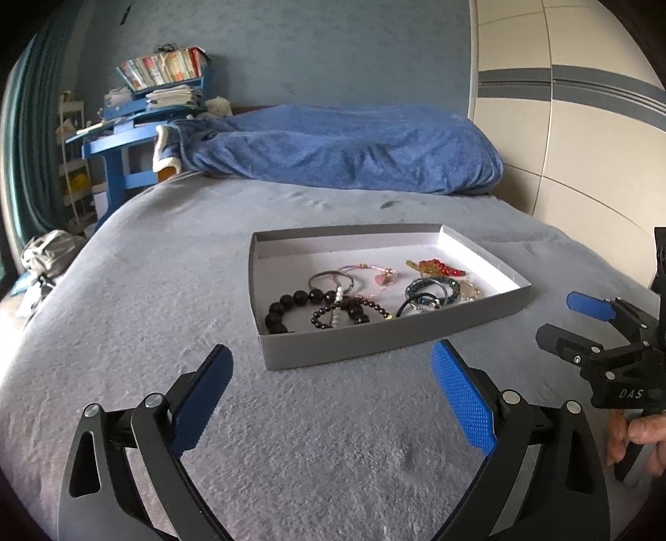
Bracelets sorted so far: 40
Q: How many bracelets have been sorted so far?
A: 40 bracelets
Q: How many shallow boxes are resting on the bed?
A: One
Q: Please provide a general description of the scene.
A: The photo shows a bedroom in which a shallow grey box with a white interior, holding bracelets and other jewellery, rests on a grey bed cover. Behind it are a bundled blue blanket, a blue desk with books, and a blue-grey wall, with cream-coloured panels on the right. Black gripper jaws with blue pads appear in the foreground, and a hand holding a similar device is visible at the right edge.
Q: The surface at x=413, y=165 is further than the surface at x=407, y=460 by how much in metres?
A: The surface at x=413, y=165 sits deeper in the scene than the surface at x=407, y=460, by 0.760 m.
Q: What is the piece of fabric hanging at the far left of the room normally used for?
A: Covering a window
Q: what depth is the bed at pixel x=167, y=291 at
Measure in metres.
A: The bed at pixel x=167, y=291 lies at roughly 0.240 m from the camera.
